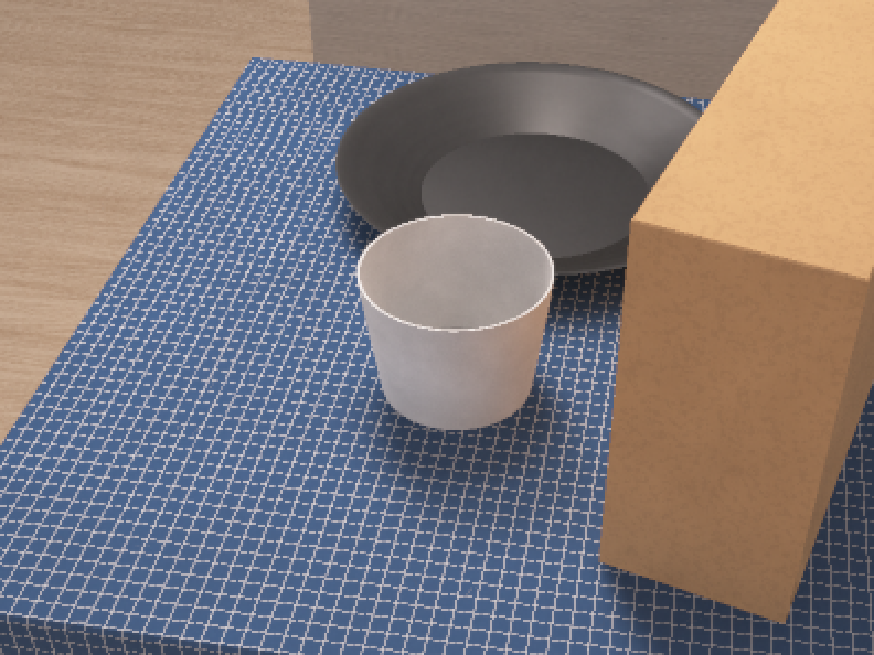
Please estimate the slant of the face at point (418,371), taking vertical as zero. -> around 7 degrees
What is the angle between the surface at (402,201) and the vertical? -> around 63 degrees
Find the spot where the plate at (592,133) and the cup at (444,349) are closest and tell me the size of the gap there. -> around 18mm
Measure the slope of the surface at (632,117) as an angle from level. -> around 27 degrees
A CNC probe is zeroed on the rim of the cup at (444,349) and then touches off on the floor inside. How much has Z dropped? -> around 67mm
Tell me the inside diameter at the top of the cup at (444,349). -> around 95mm
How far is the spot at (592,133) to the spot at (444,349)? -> around 313mm
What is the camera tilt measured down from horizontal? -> around 38 degrees
